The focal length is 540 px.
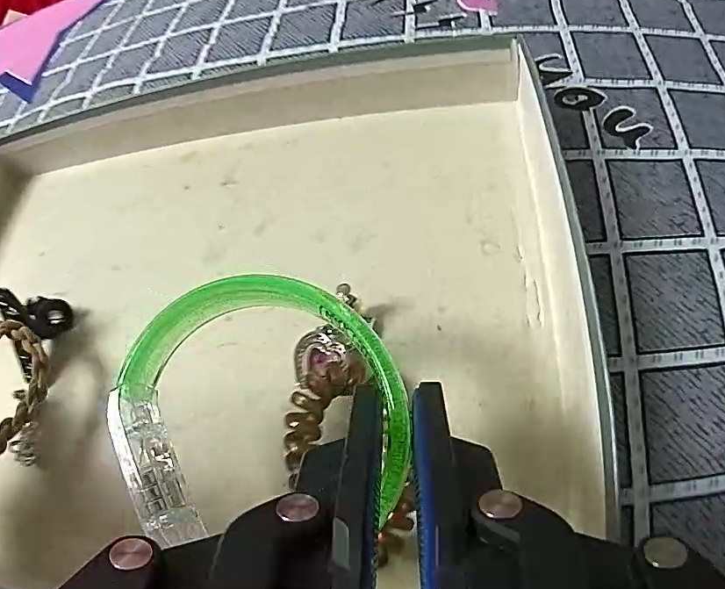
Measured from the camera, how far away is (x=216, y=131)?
237 mm

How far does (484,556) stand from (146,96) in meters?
0.234

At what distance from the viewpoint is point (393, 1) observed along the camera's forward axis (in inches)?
10.51

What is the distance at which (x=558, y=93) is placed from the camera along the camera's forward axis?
21.3 centimetres

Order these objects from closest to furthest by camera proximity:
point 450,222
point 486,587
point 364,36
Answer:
point 486,587, point 450,222, point 364,36

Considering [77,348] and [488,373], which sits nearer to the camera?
[488,373]

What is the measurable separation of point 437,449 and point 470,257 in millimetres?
105

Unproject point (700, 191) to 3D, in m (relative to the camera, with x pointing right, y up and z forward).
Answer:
(0.132, 0.039, 0.179)

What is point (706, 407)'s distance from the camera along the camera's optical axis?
14.5 centimetres

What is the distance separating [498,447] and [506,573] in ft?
0.298

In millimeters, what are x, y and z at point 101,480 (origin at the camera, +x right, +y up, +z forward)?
(-97, -69, 175)

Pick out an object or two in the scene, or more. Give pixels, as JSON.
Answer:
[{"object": "green bangle", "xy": [248, 294]}, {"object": "gold chain", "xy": [309, 413]}]

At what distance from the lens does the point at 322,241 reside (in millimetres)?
201

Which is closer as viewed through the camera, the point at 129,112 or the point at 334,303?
the point at 334,303

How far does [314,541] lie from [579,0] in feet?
0.934

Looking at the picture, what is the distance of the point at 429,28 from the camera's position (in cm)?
25.1

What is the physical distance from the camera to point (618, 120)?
0.661 feet

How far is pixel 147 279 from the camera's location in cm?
21.1
